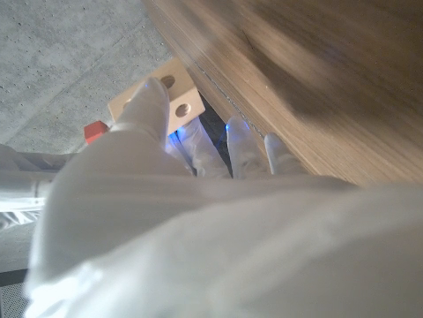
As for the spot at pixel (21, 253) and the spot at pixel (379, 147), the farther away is the spot at pixel (21, 253).
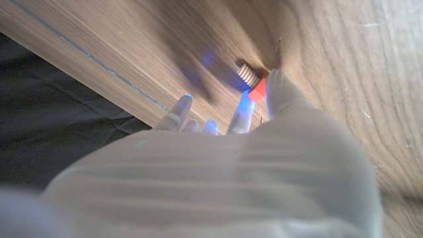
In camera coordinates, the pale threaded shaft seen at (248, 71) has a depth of 5.6 inches.
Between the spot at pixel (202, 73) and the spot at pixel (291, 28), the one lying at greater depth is the spot at pixel (202, 73).
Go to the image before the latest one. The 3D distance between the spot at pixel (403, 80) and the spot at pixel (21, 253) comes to 65.9 inches.
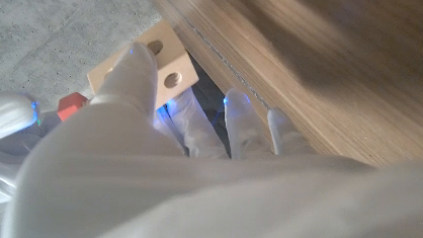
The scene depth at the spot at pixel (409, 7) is 3.5 inches.
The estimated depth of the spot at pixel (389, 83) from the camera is 4.6 inches.
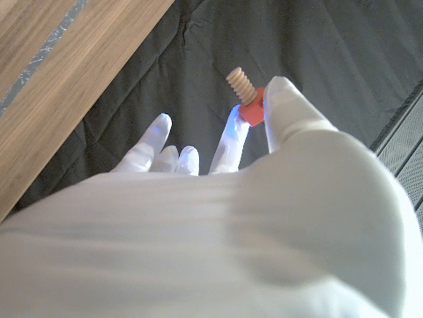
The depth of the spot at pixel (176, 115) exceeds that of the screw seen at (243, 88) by 16.9 inches.
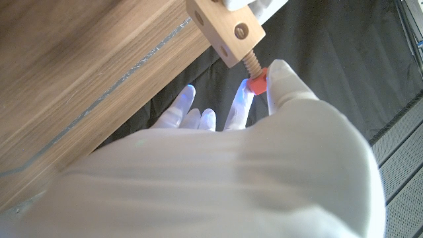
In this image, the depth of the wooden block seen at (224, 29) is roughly 4.5 inches.
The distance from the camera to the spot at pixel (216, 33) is 4.6 inches.
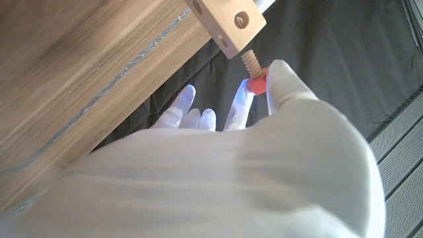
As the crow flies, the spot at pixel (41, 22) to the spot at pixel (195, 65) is 17.3 inches.
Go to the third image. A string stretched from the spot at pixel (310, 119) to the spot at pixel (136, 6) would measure 28.1 inches.
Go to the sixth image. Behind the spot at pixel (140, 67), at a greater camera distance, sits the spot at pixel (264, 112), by 11.5 inches.
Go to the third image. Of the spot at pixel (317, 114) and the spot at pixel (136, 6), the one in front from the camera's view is the spot at pixel (317, 114).
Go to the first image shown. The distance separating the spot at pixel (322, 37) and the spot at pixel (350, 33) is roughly 0.7 inches.
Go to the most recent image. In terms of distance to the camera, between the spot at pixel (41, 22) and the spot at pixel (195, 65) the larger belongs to the spot at pixel (195, 65).
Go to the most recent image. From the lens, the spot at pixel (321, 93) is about 25.3 inches away.
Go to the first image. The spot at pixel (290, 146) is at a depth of 10.3 inches.
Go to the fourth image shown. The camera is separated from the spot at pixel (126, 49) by 18.6 inches.
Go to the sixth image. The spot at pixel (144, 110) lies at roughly 21.6 inches from the camera.
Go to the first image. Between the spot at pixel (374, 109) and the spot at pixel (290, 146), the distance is 6.0 inches.
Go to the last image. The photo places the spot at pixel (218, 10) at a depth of 3.7 inches.
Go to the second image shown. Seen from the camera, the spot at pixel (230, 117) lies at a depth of 9.6 inches.
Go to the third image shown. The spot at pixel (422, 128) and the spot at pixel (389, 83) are 1.1 inches apart.
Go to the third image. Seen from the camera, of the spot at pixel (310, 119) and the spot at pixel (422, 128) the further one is the spot at pixel (310, 119).
